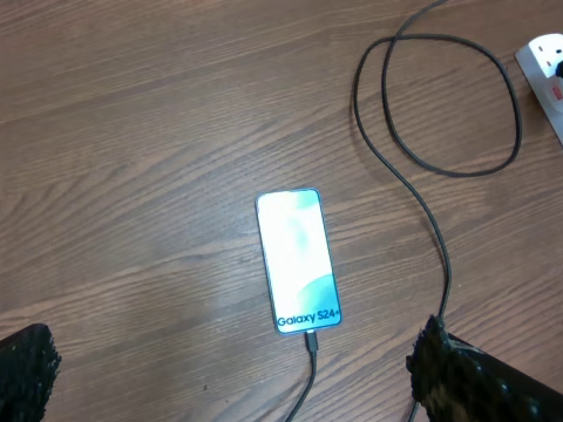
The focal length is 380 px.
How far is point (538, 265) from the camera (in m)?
0.47
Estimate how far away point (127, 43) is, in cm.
47.5
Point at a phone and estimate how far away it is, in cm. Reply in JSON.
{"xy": [304, 294], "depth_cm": 42.7}
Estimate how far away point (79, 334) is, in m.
0.41
